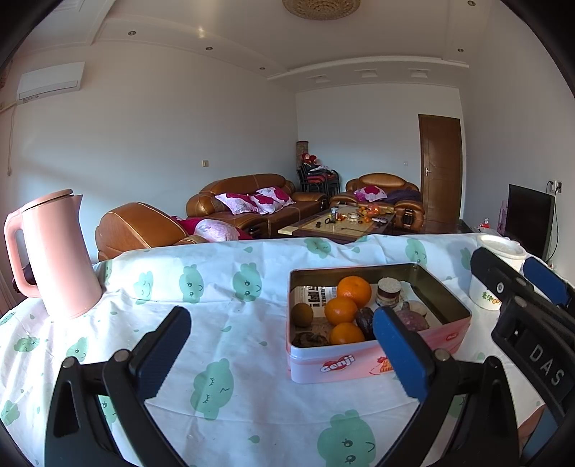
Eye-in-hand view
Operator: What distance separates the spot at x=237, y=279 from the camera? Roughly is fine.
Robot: 0.32 meters
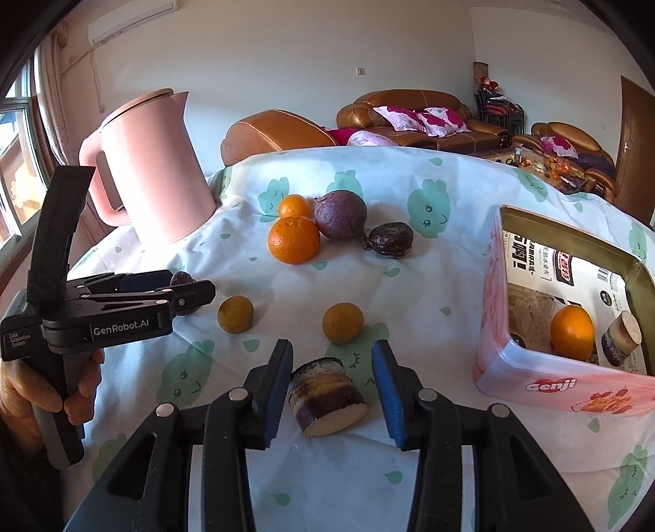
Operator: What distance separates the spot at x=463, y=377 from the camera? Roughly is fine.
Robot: 0.13 meters
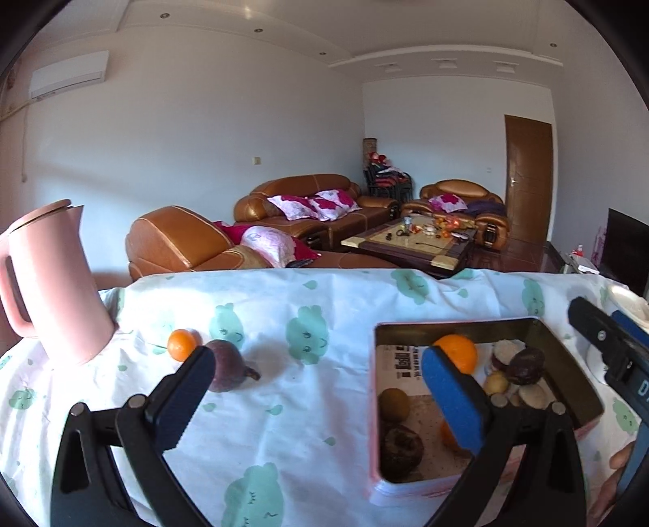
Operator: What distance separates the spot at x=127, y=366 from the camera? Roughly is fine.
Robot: 0.22 meters
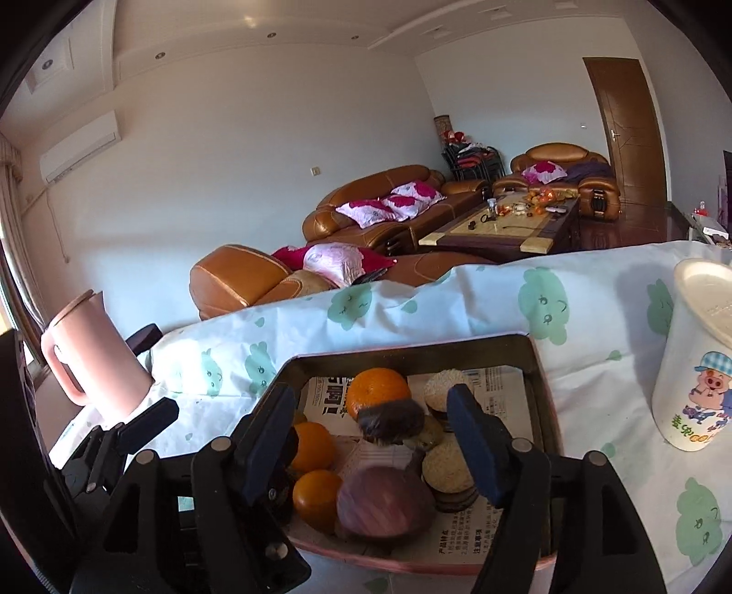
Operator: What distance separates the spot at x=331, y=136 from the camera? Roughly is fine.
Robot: 2.59 meters
